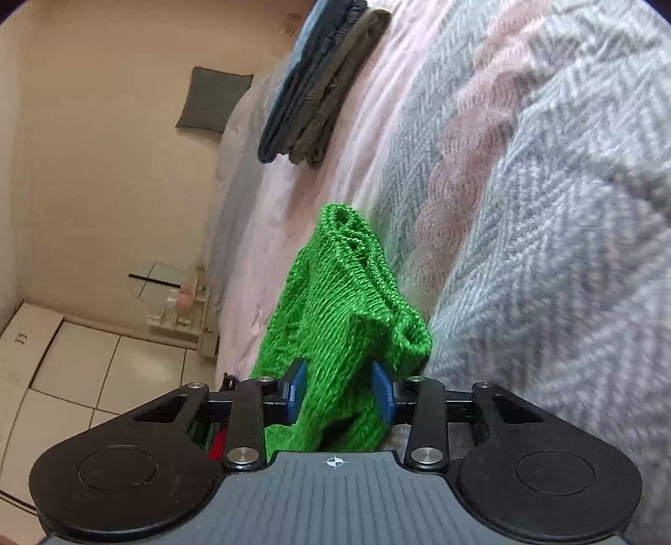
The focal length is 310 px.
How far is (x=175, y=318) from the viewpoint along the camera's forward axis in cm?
211.6

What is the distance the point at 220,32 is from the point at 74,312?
2.322 m

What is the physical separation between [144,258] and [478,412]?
2.309 metres

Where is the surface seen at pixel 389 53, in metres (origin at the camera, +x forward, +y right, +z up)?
(0.262, 0.059, 0.251)

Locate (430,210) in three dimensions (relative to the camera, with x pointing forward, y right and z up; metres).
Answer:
(0.162, 0.052, 0.042)

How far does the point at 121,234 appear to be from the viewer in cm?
176.9

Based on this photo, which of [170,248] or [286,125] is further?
[170,248]

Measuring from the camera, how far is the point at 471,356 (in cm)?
11.7

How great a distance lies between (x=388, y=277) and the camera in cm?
18.1

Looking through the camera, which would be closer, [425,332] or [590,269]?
[590,269]

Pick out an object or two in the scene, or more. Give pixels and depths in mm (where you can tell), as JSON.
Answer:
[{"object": "sweater", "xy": [336, 302]}, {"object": "grey pillow", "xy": [214, 99], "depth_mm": 1445}]

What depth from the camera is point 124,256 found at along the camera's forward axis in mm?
1853

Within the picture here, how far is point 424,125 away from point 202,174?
6.211 ft

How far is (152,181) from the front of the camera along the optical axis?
1.668 metres

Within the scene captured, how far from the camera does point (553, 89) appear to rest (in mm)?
83

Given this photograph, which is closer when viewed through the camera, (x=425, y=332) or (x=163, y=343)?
(x=425, y=332)

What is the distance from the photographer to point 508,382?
94 millimetres

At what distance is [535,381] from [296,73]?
17.72 inches
